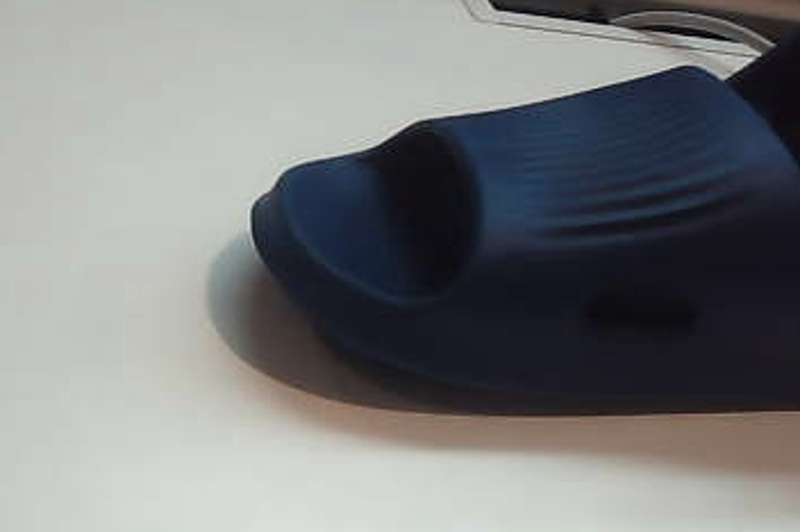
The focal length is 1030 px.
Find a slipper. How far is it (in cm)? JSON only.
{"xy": [785, 233], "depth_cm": 28.3}
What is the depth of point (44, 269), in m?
0.31
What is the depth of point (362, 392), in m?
0.30
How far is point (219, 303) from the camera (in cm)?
31.5
